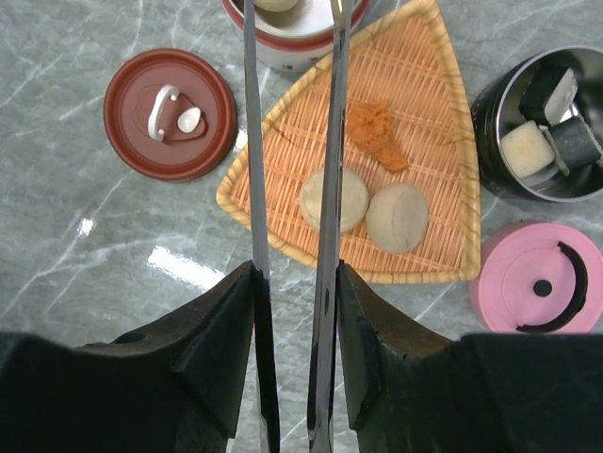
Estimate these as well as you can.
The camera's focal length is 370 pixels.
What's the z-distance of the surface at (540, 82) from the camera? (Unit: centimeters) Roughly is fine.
30
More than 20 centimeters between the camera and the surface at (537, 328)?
Yes.
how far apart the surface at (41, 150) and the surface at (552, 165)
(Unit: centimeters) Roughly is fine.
47
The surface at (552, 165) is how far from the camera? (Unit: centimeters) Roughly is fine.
33
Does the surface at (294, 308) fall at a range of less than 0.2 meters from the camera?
No.
